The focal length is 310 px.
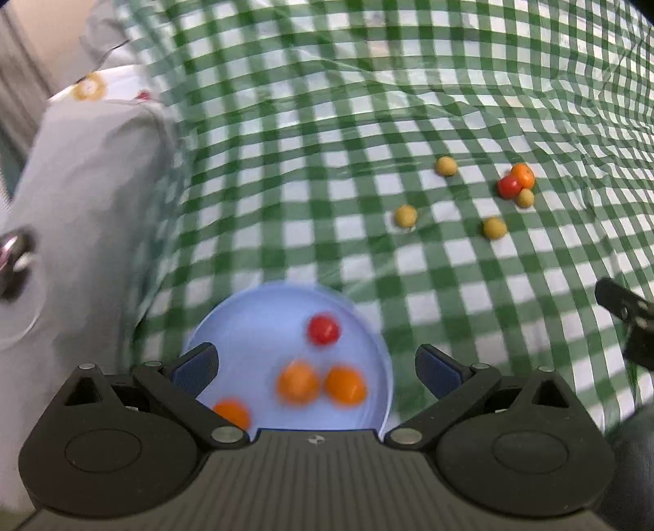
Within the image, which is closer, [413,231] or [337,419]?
[337,419]

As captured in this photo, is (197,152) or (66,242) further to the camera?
(197,152)

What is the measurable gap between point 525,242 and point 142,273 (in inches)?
18.45

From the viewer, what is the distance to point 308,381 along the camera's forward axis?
0.24 m

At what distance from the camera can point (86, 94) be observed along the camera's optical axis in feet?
1.13

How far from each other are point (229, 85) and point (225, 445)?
526 millimetres

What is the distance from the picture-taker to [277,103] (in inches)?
17.62

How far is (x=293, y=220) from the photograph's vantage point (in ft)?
1.17

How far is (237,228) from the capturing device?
1.162 ft

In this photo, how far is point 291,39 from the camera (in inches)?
15.40

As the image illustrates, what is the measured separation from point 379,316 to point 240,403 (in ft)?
0.52

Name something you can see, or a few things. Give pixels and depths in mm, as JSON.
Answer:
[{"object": "green-and-white checked cloth", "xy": [368, 102], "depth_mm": 436}, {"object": "grey pillow", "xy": [90, 196], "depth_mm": 264}, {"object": "flower-printed white pillowcase", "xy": [102, 86], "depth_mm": 355}]

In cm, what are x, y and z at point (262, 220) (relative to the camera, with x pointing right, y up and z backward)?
(-6.7, 6.1, -35.2)

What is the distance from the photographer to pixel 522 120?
1.316 ft

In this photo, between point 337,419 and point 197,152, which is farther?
point 197,152

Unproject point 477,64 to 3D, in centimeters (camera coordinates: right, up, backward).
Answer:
(29.6, 38.8, -41.1)

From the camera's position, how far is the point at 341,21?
0.37 meters

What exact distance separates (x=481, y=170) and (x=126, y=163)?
479 mm
